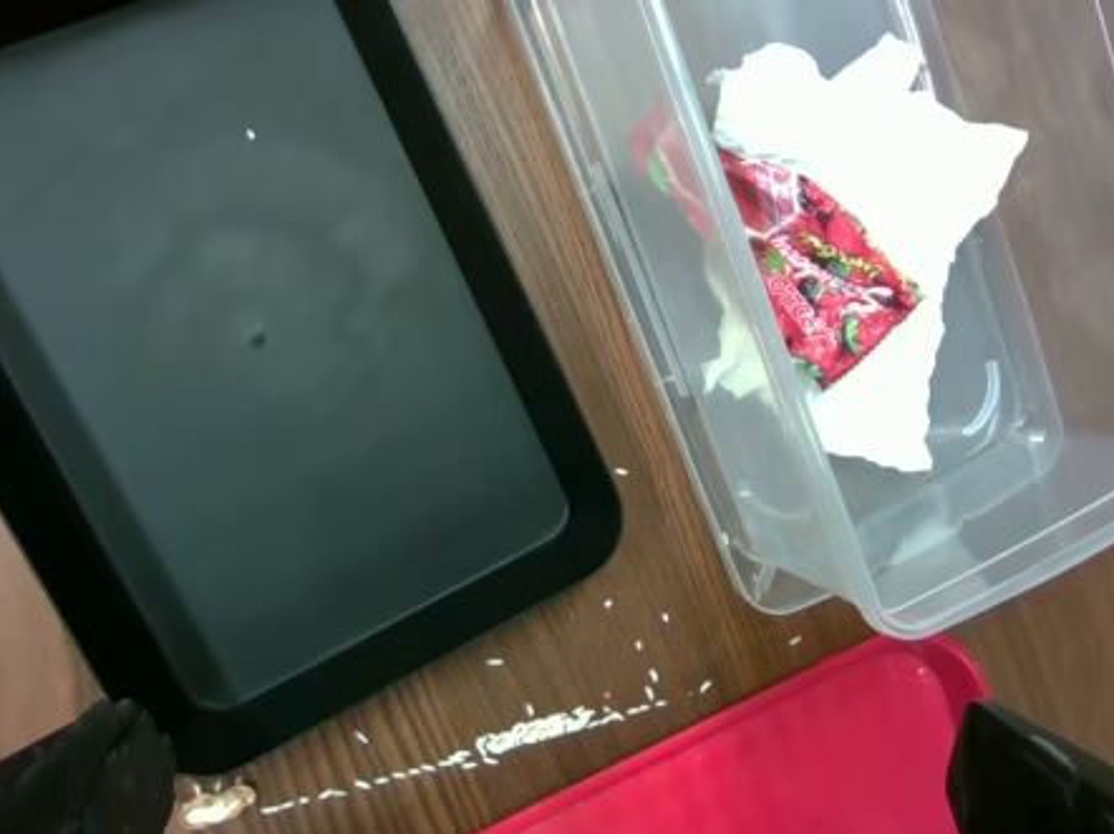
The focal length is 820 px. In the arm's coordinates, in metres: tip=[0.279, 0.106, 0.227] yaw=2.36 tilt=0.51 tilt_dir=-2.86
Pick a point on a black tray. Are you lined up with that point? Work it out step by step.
Black tray: pixel (293, 469)
Where the gripper would land: (396, 531)
Offset right in the image ≈ -0.040 m
Offset up in the image ≈ 0.024 m
Image right, in the arm's axes = (cos(yaw), sin(yaw)) = (cos(2.36), sin(2.36)) = (-0.710, 0.704)
Image up, in the arm's axes = (-sin(yaw), cos(yaw)) = (-0.704, -0.710)
Move = offset right × image right + offset up × image up = -0.040 × (-0.710, 0.704) + 0.024 × (-0.704, -0.710) = (0.012, -0.045) m
Goal = tip + move = (0.279, 0.106) + (0.012, -0.045) = (0.291, 0.061) m
Distance to move = √(0.012² + (-0.045)²) = 0.047 m
Lined up (within 0.02 m)? 0.047 ≥ 0.02, so no
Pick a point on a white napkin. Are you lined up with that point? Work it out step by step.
White napkin: pixel (916, 165)
Where the gripper would land: (396, 531)
Offset right in the image ≈ 0.207 m
Offset up in the image ≈ 0.155 m
Image right, in the arm's axes = (cos(yaw), sin(yaw)) = (cos(2.36), sin(2.36)) = (-0.710, 0.704)
Image up, in the arm's axes = (-sin(yaw), cos(yaw)) = (-0.704, -0.710)
Move = offset right × image right + offset up × image up = 0.207 × (-0.710, 0.704) + 0.155 × (-0.704, -0.710) = (-0.256, 0.036) m
Goal = tip + move = (0.279, 0.106) + (-0.256, 0.036) = (0.023, 0.142) m
Distance to move = √((-0.256)² + 0.036²) = 0.259 m
Lined up (within 0.02 m)? 0.259 ≥ 0.02, so no
